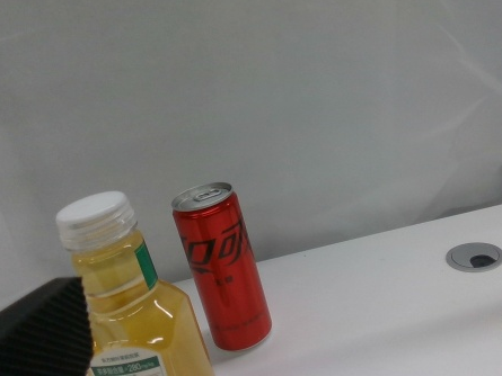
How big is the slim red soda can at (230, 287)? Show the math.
Physical span ≈ 15.3 cm
Edge pixels: (198, 186), (250, 347)
Span in pixels = √((250 - 198)² + (347 - 186)²) = 169 px
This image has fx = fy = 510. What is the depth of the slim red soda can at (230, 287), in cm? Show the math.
Distance = focal length · physical span / span in pixels = 510 · 15.3 / 169 = 46.2 cm
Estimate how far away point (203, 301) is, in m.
0.45
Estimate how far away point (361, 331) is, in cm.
45.7
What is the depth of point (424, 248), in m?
0.57
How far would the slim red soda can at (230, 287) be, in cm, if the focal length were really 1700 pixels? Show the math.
Distance = focal length · physical span / span in pixels = 1700 · 15.3 / 169 = 153.9 cm
